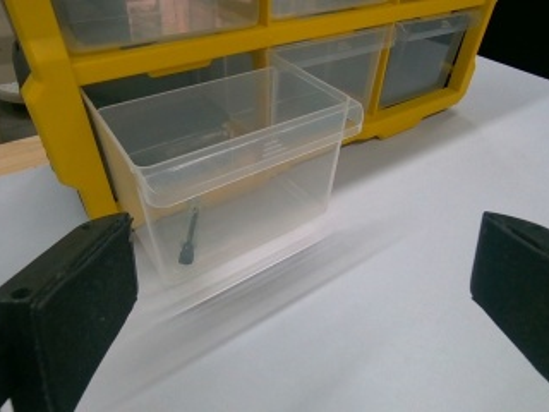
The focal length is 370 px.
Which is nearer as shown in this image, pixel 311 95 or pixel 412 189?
pixel 311 95

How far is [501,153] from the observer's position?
0.357 metres

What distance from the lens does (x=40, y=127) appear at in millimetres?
181

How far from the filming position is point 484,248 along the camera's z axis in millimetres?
88

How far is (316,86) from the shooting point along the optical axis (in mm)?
214

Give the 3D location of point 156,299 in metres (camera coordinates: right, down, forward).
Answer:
(-0.071, 0.056, 0.221)

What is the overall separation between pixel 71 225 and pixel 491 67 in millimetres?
551

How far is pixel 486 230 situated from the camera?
0.087m

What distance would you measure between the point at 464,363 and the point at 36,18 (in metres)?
0.268

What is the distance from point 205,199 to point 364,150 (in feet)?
0.699

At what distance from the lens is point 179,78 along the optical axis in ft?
0.756

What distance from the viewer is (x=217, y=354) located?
19.7 centimetres

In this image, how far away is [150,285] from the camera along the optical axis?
0.746 feet

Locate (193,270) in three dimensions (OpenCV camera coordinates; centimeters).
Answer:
(-4.7, 3.7, 21.2)

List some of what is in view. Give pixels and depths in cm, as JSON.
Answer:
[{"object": "small dark screw", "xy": [189, 239], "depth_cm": 19.2}]

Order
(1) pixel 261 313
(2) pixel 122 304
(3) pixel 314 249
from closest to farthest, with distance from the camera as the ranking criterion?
1. (2) pixel 122 304
2. (1) pixel 261 313
3. (3) pixel 314 249

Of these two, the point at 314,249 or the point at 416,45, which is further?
the point at 416,45

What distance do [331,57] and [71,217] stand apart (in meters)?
0.224
